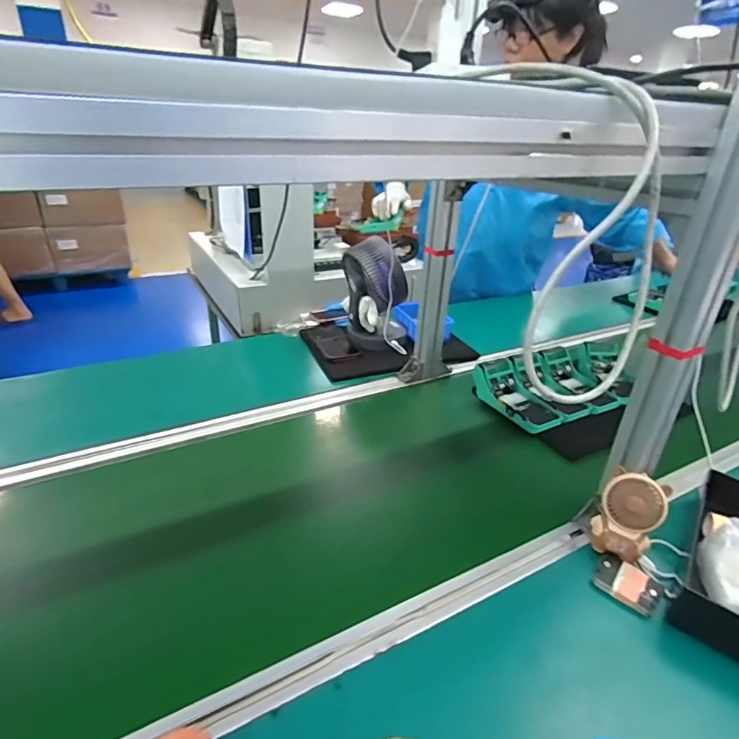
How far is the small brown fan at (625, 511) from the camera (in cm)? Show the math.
Endpoints: (646, 474), (613, 555)
Actual span: about 10.5 cm
Span in pixels = sqrt((646 - 613)^2 + (555 - 474)^2) = 87 px
Focal length: about 480 px
Distance = focal length * actual span / span in pixels = 480 * 10.5 / 87 = 57.9 cm
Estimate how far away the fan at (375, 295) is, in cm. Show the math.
Endpoints: (371, 236), (381, 351)
Actual span: about 24.5 cm
Span in pixels = sqrt((381 - 371)^2 + (351 - 236)^2) = 115 px
Distance = focal length * actual span / span in pixels = 480 * 24.5 / 115 = 102.3 cm
